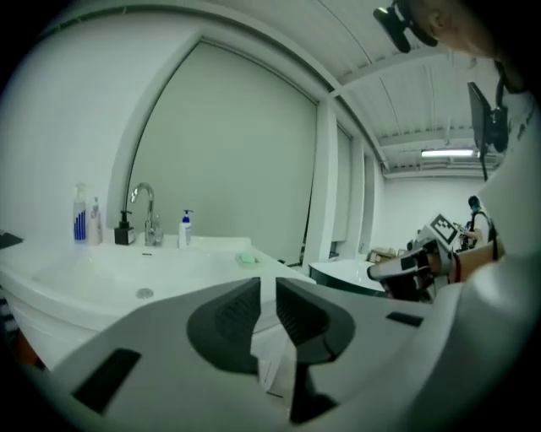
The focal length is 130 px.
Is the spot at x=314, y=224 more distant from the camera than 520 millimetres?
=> Yep
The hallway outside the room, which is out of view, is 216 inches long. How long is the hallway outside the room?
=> 216 inches
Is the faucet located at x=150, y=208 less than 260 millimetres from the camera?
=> Nope
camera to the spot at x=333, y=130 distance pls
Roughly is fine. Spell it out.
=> One thousand two hundred eighteen millimetres
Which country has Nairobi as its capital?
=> Kenya
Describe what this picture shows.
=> A fisheye view over a gripper's dark fingertips shows a white sink with a curved metal tap and several bottles along its back edge, with people partly visible on the right.
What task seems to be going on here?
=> Someone seems to be using a hand-held gripper near a sink, but the exact task isn't clear.
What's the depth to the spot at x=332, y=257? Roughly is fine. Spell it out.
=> One thousand seven hundred sixty-nine millimetres
